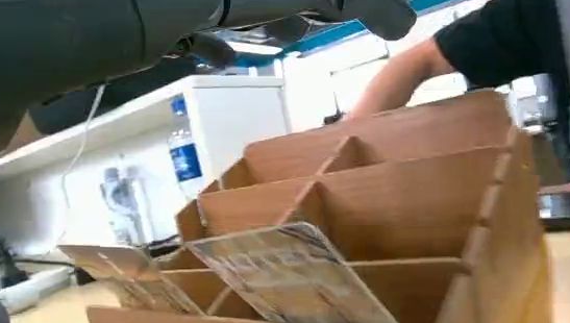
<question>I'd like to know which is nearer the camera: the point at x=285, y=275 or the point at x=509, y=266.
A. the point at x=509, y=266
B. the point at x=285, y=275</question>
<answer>B</answer>
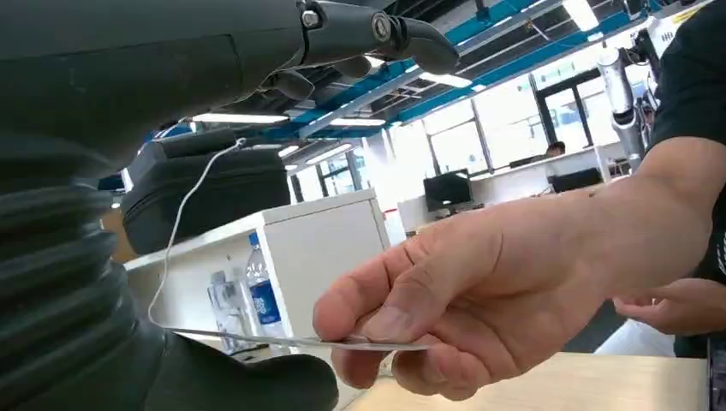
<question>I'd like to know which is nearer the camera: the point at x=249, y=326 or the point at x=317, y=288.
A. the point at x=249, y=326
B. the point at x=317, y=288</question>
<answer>B</answer>
